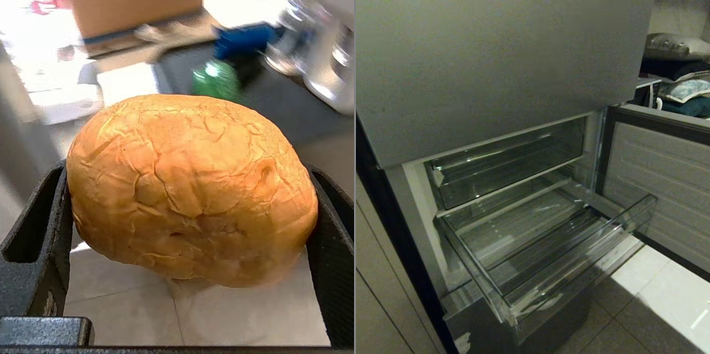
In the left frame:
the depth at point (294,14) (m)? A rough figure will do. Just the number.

0.54

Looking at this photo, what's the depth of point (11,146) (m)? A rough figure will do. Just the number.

0.28

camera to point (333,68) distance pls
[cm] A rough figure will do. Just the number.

52

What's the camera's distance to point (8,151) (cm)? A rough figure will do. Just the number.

28

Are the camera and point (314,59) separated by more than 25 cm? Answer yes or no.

Yes

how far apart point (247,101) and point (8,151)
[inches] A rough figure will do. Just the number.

15

